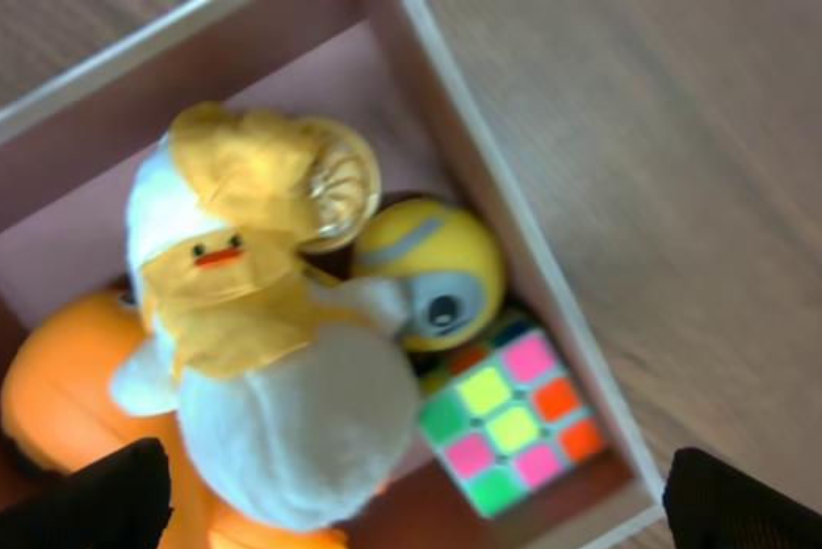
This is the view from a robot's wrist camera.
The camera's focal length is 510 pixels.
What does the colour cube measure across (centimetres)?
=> 5.5
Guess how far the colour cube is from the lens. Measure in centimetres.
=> 18.6
